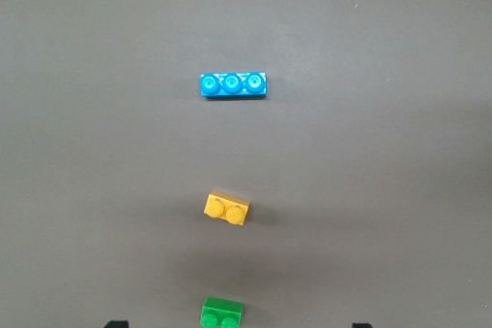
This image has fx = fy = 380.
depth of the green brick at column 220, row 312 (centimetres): 59.6
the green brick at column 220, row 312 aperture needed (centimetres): 4.3
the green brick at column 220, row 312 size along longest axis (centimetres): 6.1
